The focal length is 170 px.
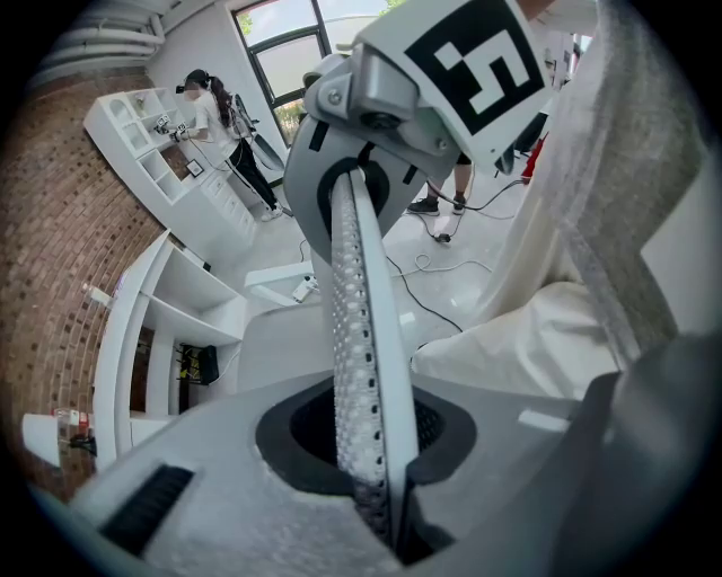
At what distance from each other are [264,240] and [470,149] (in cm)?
180.2

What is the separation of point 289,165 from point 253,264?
1.609 metres

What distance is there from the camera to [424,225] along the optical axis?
48.73 inches

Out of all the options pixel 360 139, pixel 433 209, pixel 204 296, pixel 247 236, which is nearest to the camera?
pixel 360 139

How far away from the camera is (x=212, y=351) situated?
972mm

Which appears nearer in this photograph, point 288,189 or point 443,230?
point 288,189

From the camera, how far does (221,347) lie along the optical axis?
101.0 centimetres

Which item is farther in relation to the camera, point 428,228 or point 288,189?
point 428,228

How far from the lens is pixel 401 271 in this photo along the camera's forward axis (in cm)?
107.0

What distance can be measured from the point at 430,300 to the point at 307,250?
986mm

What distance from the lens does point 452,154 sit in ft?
0.303

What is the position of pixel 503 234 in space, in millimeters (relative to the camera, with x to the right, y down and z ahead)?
(1110, -381, 1084)

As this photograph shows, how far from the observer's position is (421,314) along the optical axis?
906 millimetres

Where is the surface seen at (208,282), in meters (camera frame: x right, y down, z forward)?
(-1.004, -0.008, 0.895)

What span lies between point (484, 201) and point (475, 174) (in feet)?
1.887

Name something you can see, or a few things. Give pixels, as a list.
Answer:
- perforated white backrest [358,338]

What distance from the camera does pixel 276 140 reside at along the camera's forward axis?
5.781 feet

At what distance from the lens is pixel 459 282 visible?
962mm
